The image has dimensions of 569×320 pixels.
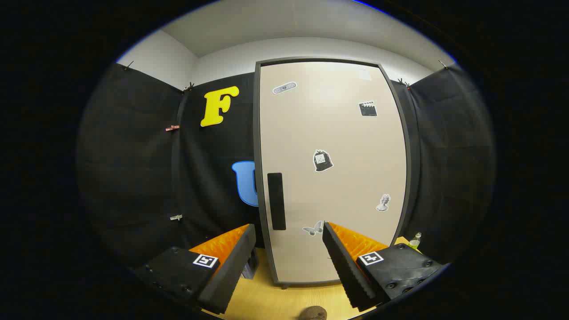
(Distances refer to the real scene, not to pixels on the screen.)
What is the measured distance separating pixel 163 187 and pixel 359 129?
101.9 cm

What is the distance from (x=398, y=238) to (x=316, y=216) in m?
0.788

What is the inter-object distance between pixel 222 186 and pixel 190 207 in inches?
12.46

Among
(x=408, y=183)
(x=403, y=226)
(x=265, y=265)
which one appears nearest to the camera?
(x=408, y=183)

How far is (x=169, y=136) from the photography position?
70.4 cm

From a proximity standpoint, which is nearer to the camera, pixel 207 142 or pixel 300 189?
pixel 300 189

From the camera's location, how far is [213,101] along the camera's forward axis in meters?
0.763

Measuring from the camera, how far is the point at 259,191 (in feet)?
1.055

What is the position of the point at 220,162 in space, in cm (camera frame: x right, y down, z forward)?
(-38.9, -1.9, 77.5)

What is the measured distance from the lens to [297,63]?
11.45 inches

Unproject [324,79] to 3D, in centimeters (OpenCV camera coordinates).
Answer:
(8.7, -23.6, 28.2)

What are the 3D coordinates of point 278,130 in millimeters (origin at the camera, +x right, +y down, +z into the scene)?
(-20, -88, 303)

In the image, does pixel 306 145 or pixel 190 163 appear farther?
pixel 190 163

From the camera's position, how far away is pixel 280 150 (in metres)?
0.304

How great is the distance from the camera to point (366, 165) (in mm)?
275

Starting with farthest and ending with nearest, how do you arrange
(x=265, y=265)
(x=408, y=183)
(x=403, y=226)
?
(x=403, y=226) → (x=265, y=265) → (x=408, y=183)

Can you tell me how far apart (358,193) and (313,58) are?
1.338ft

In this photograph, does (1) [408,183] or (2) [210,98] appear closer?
(1) [408,183]

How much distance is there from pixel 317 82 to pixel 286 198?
0.313 metres

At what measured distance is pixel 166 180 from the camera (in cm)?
67.9

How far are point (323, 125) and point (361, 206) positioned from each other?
21.5cm

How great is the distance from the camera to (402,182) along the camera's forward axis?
0.260 metres

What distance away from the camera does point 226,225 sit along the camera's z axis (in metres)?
0.780
